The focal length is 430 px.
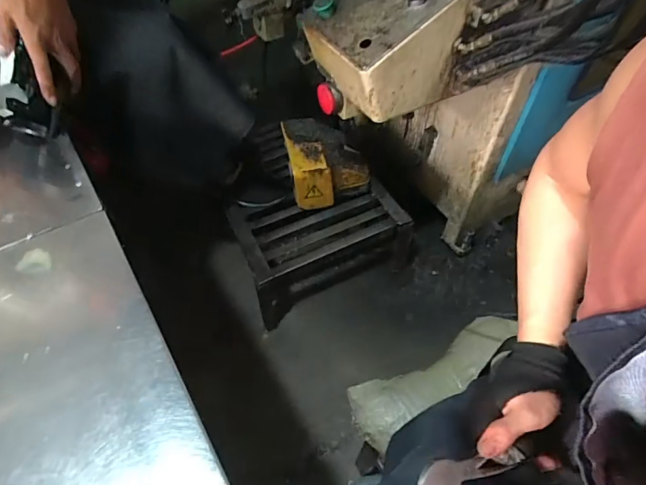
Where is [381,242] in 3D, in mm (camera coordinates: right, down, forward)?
(190, 1, 1391)

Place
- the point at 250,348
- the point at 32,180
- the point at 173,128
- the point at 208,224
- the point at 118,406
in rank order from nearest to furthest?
the point at 118,406, the point at 32,180, the point at 173,128, the point at 208,224, the point at 250,348

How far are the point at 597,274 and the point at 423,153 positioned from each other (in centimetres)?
104.6

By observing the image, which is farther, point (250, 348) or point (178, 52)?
point (250, 348)

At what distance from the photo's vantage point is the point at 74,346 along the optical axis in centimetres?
47.0

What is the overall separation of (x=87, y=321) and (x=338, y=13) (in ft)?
2.171

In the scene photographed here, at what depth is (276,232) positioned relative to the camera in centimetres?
116.5

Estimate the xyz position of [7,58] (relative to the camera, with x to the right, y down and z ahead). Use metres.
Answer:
(-0.481, -0.281, 0.643)

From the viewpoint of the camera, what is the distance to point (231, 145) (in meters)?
1.027

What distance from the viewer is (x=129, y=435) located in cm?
41.7

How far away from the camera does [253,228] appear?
3.791ft

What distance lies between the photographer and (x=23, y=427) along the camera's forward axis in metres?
0.418

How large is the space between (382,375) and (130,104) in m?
0.883

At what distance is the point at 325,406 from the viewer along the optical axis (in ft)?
3.600

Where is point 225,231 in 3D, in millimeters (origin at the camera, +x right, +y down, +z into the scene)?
(-279, -33, 1212)

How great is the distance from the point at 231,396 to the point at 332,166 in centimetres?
74.2

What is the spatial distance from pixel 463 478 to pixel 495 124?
0.864m

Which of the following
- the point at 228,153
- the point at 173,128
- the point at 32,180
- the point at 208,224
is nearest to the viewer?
the point at 32,180

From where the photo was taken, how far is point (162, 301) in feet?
3.954

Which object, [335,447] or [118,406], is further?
[335,447]

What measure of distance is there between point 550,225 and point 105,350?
0.496 metres

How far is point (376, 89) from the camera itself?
0.748 m

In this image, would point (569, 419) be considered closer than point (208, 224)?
Yes
